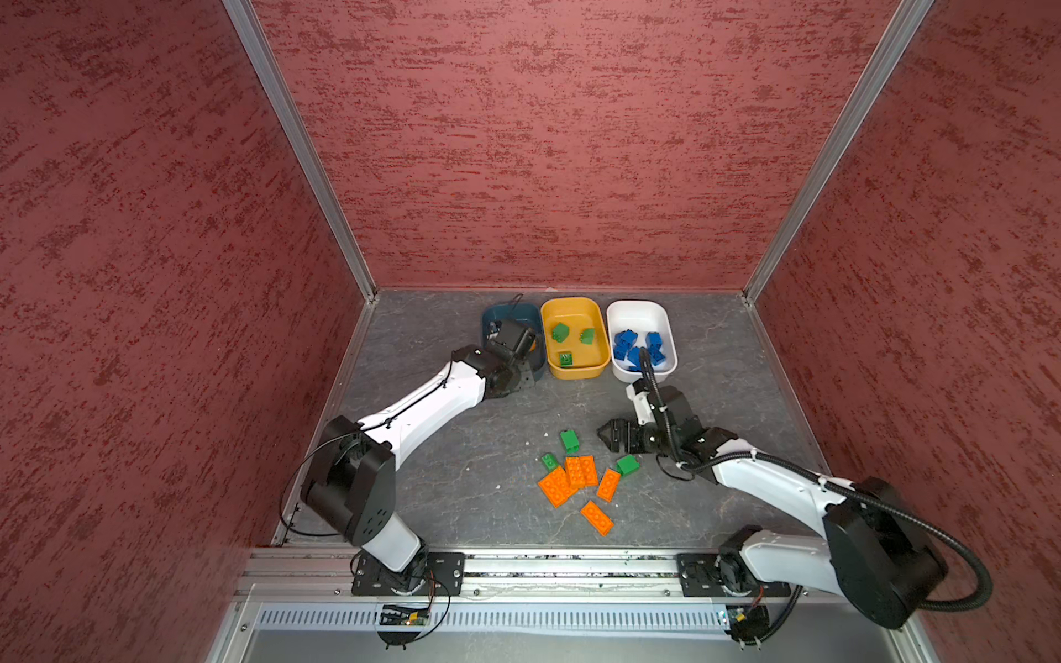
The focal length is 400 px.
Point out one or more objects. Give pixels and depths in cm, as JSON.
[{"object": "green lego", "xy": [571, 442], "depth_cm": 90.5}, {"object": "blue lego flat", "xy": [620, 347], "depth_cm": 106.6}, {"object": "yellow plastic bin", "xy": [576, 328], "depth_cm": 113.3}, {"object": "blue lego pair", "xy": [623, 341], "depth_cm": 104.9}, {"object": "blue lego small", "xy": [654, 340], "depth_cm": 108.9}, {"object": "orange lego", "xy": [591, 511], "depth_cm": 83.1}]
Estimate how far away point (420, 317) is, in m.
1.178
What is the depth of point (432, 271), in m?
1.236
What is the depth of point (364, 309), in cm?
126.0
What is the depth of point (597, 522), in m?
0.817
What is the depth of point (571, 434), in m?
0.919
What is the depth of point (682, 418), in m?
0.684
